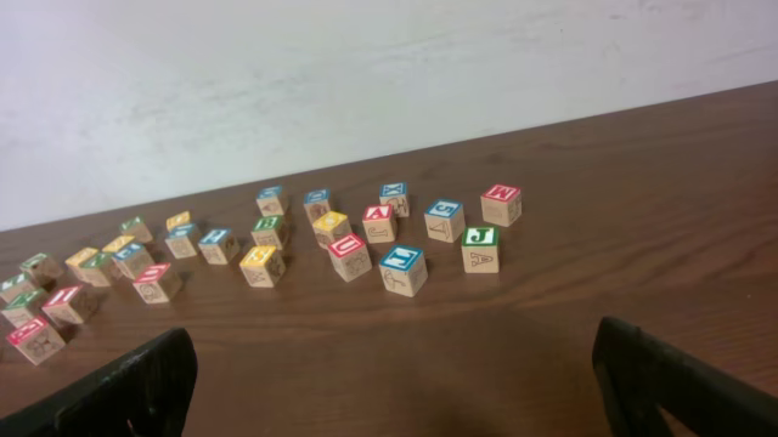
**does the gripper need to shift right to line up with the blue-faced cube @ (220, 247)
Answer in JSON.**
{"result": false}

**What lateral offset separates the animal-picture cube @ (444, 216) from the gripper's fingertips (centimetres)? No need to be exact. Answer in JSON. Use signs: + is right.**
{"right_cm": 6}

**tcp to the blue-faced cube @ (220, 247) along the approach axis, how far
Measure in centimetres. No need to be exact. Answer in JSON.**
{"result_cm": 32}

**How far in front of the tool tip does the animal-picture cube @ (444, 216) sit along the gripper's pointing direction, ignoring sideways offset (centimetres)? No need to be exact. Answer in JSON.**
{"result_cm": 28}

